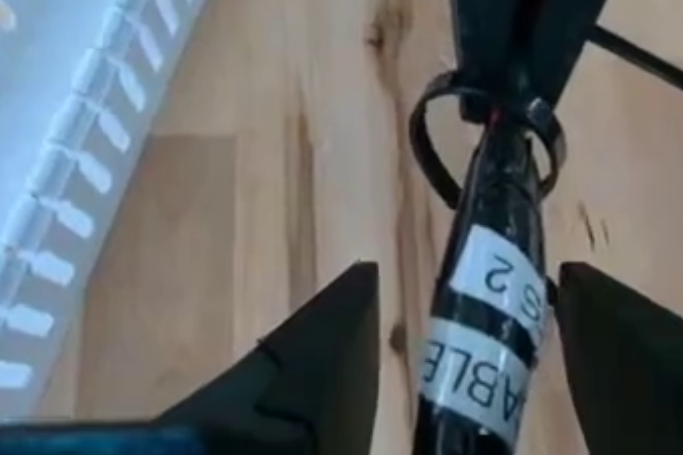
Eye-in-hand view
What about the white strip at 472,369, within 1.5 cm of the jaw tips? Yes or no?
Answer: no
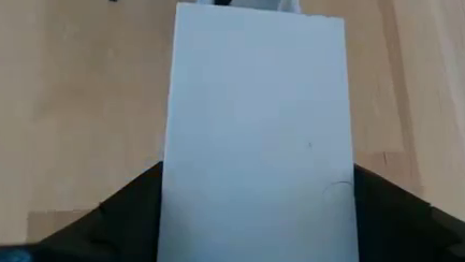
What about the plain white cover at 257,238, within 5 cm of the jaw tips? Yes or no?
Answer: yes
